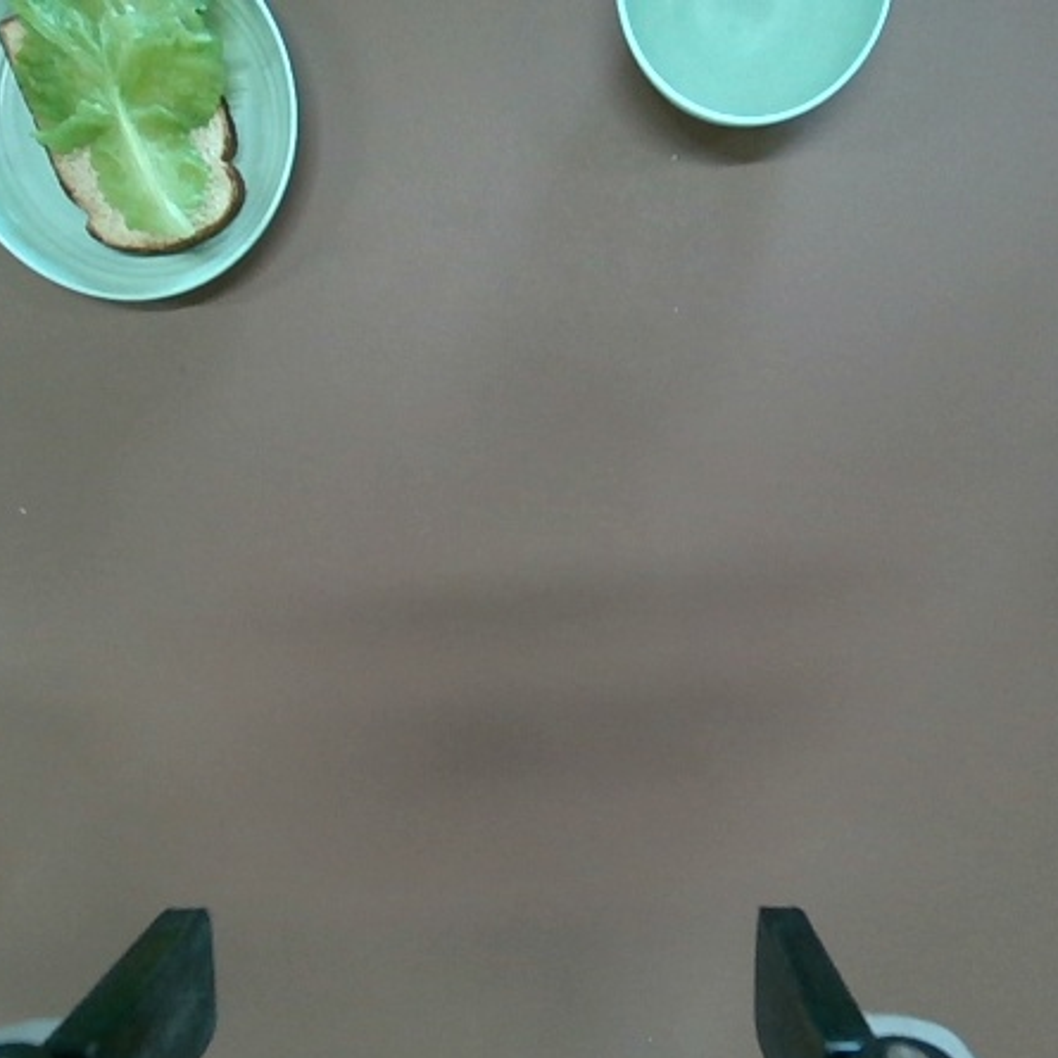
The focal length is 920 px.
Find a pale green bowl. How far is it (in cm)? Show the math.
Pixel: (735, 60)
Edges: (638, 63), (861, 63)
Apparent size = 861 - 638 = 223 px
True size ≈ 11.1 cm
Depth = focal length · true size / apparent size = 920 · 11.1 / 223 = 45.8 cm
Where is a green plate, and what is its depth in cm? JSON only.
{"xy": [1, 167], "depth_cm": 51.6}
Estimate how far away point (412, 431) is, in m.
0.55
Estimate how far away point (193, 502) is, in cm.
56.4
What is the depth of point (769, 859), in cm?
59.8
